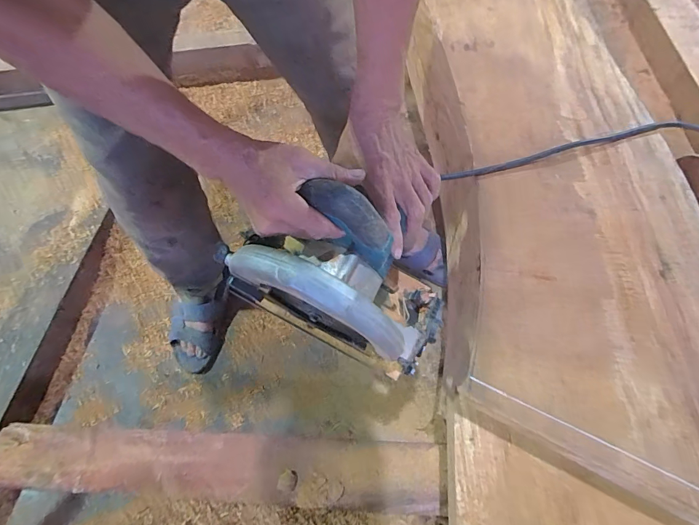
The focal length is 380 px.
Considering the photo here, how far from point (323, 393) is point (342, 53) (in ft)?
2.017

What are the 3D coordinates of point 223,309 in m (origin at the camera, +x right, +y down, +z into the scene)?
(-0.280, 0.104, 0.854)

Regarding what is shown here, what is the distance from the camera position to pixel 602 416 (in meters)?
0.427

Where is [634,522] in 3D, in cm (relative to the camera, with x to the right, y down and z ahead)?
(34.6, 31.4, 46.3)

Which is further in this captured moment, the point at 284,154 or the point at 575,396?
the point at 575,396

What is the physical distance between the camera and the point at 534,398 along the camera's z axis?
439 millimetres

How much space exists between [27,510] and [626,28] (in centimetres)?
204.4

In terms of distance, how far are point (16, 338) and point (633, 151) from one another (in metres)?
1.208

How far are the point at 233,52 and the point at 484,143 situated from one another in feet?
3.165

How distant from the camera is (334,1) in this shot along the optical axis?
477mm

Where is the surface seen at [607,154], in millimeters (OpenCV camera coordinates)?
(402, -169, 578)

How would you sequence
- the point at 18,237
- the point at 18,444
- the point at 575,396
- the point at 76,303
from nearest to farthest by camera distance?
1. the point at 575,396
2. the point at 18,444
3. the point at 76,303
4. the point at 18,237

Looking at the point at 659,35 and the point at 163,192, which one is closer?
the point at 163,192

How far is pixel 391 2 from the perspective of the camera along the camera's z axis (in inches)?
13.99

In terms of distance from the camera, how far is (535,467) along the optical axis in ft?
1.632

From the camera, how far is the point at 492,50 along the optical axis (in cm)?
70.9

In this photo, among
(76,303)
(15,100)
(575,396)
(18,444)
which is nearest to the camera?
(575,396)

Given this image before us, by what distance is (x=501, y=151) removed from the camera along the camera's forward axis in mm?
601

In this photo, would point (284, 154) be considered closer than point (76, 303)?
Yes

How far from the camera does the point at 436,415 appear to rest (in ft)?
2.437

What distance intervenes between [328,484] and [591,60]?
0.865 m

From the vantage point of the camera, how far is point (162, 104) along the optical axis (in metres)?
0.328

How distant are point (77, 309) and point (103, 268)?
0.110 metres
